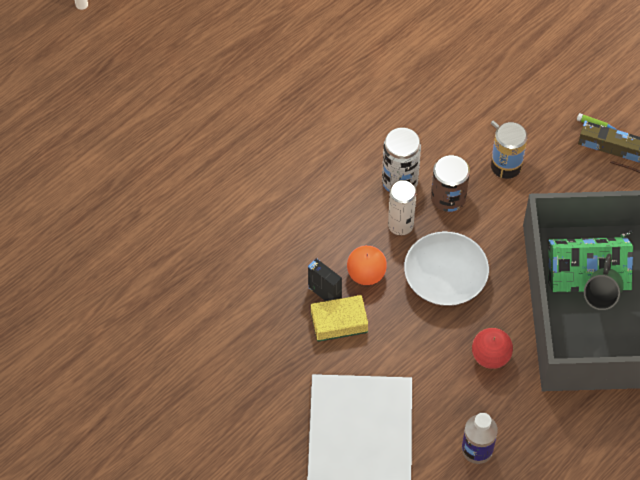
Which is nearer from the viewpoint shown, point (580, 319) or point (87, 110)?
point (580, 319)

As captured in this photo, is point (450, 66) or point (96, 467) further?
point (450, 66)

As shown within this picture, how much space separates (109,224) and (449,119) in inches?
30.03

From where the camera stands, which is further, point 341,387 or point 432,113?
point 432,113

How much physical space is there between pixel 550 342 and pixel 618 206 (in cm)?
37.1

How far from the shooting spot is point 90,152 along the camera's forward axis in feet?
11.15

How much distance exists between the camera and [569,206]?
322.1cm

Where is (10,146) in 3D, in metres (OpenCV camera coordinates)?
(-0.662, -0.200, 3.407)

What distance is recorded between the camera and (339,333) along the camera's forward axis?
315.0 centimetres

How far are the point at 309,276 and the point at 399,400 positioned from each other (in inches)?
12.31

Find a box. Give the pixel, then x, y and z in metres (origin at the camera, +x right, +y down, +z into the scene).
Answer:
[585, 260], at (0.525, 0.041, 3.149)

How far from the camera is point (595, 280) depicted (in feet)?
10.35

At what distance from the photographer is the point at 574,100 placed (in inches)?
136.19

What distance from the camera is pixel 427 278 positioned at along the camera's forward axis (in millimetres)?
3231

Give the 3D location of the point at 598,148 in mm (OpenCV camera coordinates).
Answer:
(592, -194, 3385)

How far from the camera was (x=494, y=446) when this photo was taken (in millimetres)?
3046

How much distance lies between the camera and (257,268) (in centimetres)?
325.0

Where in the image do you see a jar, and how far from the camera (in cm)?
(401, 157), 321.5 cm

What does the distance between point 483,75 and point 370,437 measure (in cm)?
90.9
